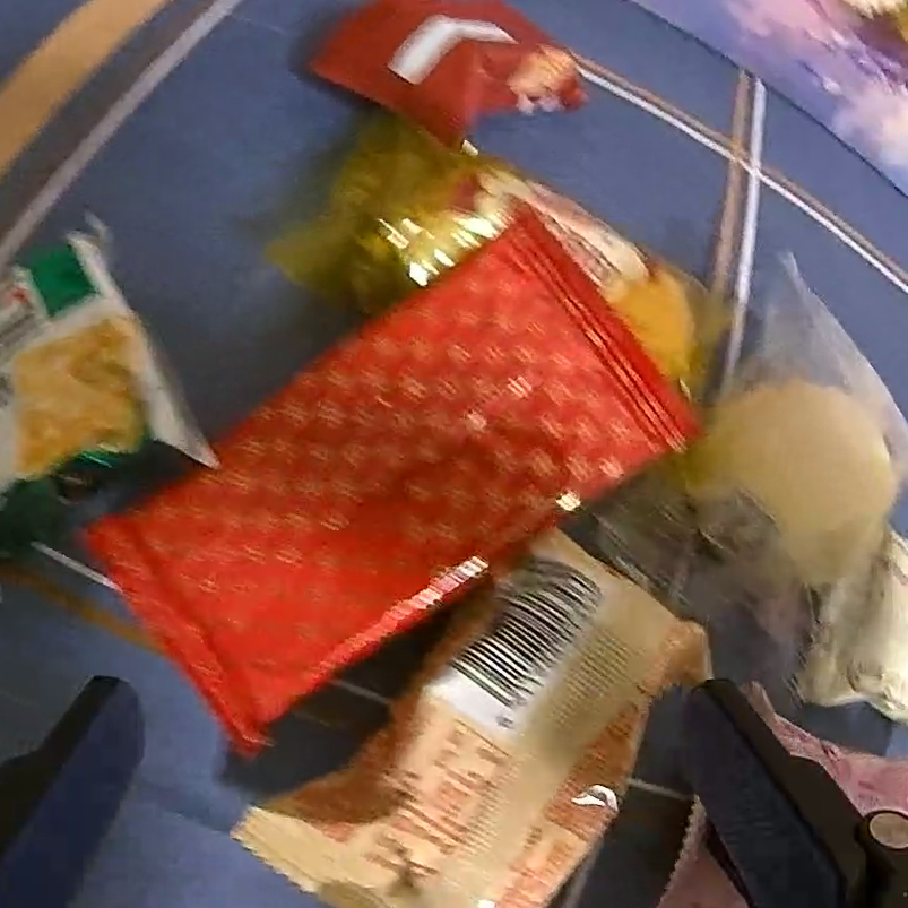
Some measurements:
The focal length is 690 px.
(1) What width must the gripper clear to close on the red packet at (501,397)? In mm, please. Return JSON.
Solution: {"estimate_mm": 55}
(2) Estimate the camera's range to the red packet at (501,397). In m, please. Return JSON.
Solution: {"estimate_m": 0.138}
